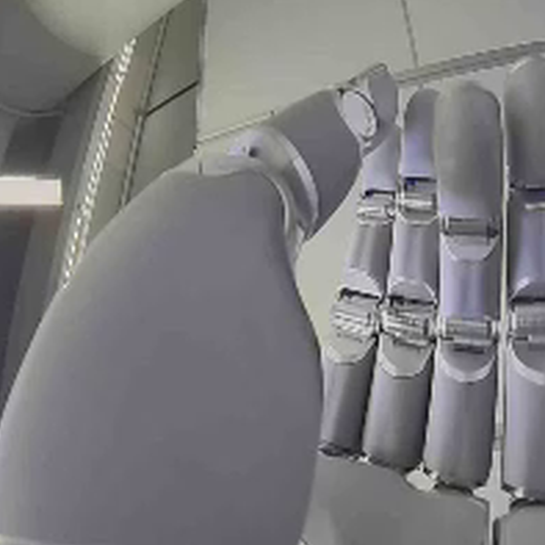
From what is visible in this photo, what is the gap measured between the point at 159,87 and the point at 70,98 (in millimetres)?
518

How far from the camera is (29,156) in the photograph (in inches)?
70.91

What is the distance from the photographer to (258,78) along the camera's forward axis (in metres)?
1.333

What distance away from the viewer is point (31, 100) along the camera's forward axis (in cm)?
173.3

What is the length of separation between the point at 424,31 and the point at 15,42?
5.840 ft

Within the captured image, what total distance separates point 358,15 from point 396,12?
143 millimetres

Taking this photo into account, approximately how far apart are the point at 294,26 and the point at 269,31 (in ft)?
0.363

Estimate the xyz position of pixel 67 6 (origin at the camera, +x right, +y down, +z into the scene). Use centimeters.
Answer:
(-89.7, -89.7, 132.5)

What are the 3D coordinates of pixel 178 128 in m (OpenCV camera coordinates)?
(-0.472, -0.569, 1.783)

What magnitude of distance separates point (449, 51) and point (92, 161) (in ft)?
5.118

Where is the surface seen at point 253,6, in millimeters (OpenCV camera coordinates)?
(-91, -908, 1448)

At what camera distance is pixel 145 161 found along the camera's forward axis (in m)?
1.858

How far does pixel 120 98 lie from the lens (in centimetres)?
187.9

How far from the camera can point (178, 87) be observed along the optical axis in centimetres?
185.4

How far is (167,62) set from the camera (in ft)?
6.421

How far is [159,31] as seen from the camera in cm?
206.8

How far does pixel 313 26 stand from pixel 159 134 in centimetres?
96.5

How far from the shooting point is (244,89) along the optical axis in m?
1.355
